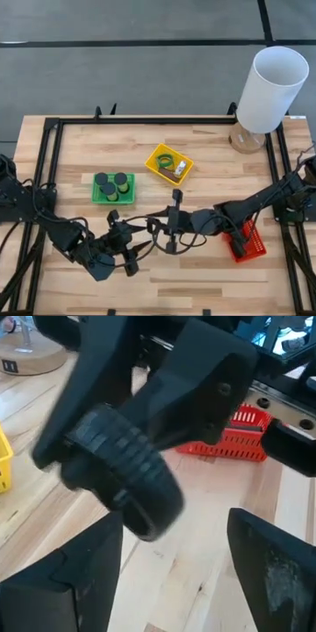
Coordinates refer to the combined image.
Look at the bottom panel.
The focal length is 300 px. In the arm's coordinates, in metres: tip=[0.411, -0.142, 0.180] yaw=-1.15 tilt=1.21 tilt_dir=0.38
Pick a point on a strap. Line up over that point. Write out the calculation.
Strap: pixel (144, 499)
Going straight down, the gripper lands at: (179, 521)
Error right in the picture: about -0.014 m
Error up in the picture: about 0.000 m
Picture right, in the arm's axes = (cos(yaw), sin(yaw)) = (cos(-1.15), sin(-1.15)) = (0.408, -0.913)
Picture up, in the arm's axes = (-sin(yaw), cos(yaw)) = (0.913, 0.408)
Move = error right * picture right + error up * picture up = -0.014 * (0.408, -0.913) + 0.000 * (0.913, 0.408) = (-0.006, 0.013) m
Goal = tip + move = (0.411, -0.142) + (-0.006, 0.013) = (0.405, -0.129) m
Length of the move = sqrt((-0.006)^2 + 0.013^2) = 0.014 m
Already lined up (within 0.02 m)? 0.014 < 0.02, so yes
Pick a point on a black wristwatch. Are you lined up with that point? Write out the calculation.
Black wristwatch: pixel (131, 476)
Going straight down, the gripper lands at: (179, 521)
Error right in the picture: about -0.018 m
Error up in the picture: about 0.003 m
Picture right, in the arm's axes = (cos(yaw), sin(yaw)) = (cos(-1.15), sin(-1.15)) = (0.408, -0.913)
Picture up, in the arm's axes = (-sin(yaw), cos(yaw)) = (0.913, 0.408)
Move = error right * picture right + error up * picture up = -0.018 * (0.408, -0.913) + 0.003 * (0.913, 0.408) = (-0.005, 0.018) m
Goal = tip + move = (0.411, -0.142) + (-0.005, 0.018) = (0.406, -0.124) m
Length of the move = sqrt((-0.005)^2 + 0.018^2) = 0.019 m
Lined up (within 0.02 m)? 0.019 < 0.02, so yes
